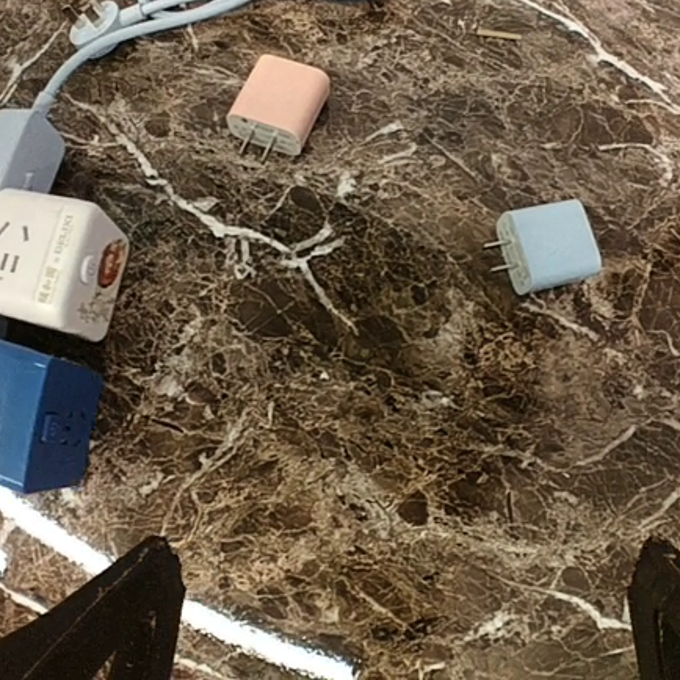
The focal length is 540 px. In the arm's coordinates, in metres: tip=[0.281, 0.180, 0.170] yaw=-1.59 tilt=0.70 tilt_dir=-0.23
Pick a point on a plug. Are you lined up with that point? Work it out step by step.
Plug: at (549, 245)
Where the gripper would land if lowered straight down: (352, 489)
Gap right in the image ≈ 0.094 m
Gap up in the image ≈ 0.118 m
Image right, in the arm's axes = (cos(yaw), sin(yaw)) = (cos(-1.59), sin(-1.59)) = (-0.019, -1.000)
Image up, in the arm's axes = (-sin(yaw), cos(yaw)) = (1.000, -0.019)
Move = gap right × image right + gap up × image up = 0.094 × (-0.019, -1.000) + 0.118 × (1.000, -0.019) = (0.116, -0.096) m
Goal = tip + move = (0.281, 0.180) + (0.116, -0.096) = (0.397, 0.084) m
Distance to move = √(0.116² + (-0.096)²) = 0.151 m
Lined up (within 0.02 m)? 0.151 ≥ 0.02, so no
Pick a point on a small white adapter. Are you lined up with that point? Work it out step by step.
Small white adapter: at (47, 268)
Where the gripper would land if lowered straight down: (352, 489)
Gap right in the image ≈ -0.135 m
Gap up in the image ≈ 0.087 m
Image right, in the arm's axes = (cos(yaw), sin(yaw)) = (cos(-1.59), sin(-1.59)) = (-0.019, -1.000)
Image up, in the arm's axes = (-sin(yaw), cos(yaw)) = (1.000, -0.019)
Move = gap right × image right + gap up × image up = -0.135 × (-0.019, -1.000) + 0.087 × (1.000, -0.019) = (0.090, 0.133) m
Goal = tip + move = (0.281, 0.180) + (0.090, 0.133) = (0.371, 0.313) m
Distance to move = √(0.090² + 0.133²) = 0.161 m
Lined up (within 0.02 m)? 0.161 ≥ 0.02, so no
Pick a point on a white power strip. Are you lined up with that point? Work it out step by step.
White power strip: at (22, 148)
Where the gripper would land if lowered straight down: (352, 489)
Gap right in the image ≈ -0.172 m
Gap up in the image ≈ 0.153 m
Image right, in the arm's axes = (cos(yaw), sin(yaw)) = (cos(-1.59), sin(-1.59)) = (-0.019, -1.000)
Image up, in the arm's axes = (-sin(yaw), cos(yaw)) = (1.000, -0.019)
Move = gap right × image right + gap up × image up = -0.172 × (-0.019, -1.000) + 0.153 × (1.000, -0.019) = (0.156, 0.169) m
Goal = tip + move = (0.281, 0.180) + (0.156, 0.169) = (0.437, 0.349) m
Distance to move = √(0.156² + 0.169²) = 0.230 m
Lined up (within 0.02 m)? 0.230 ≥ 0.02, so no
